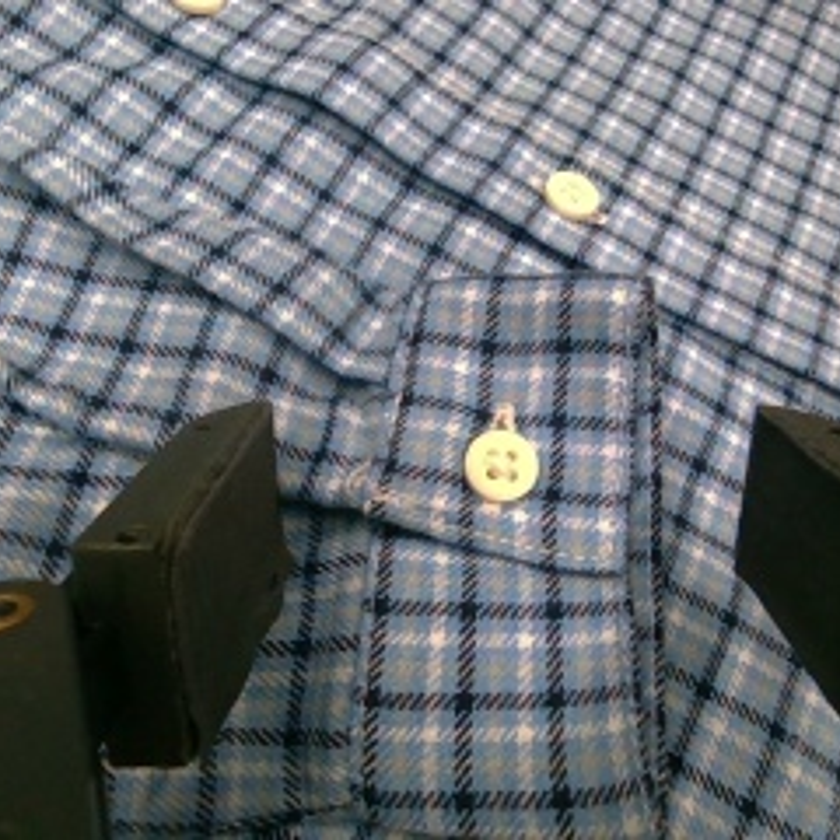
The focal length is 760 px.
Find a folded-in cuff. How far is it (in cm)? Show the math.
Location: (519, 432)
Edges: (494, 550), (530, 279)
Apparent size = √((530 - 494)² + (550 - 279)²) = 273 px
True size ≈ 4.0 cm
Depth = focal length · true size / apparent size = 760 · 4.0 / 273 = 11.1 cm
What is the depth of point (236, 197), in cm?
12.8
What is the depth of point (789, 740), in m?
0.10
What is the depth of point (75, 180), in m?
0.12
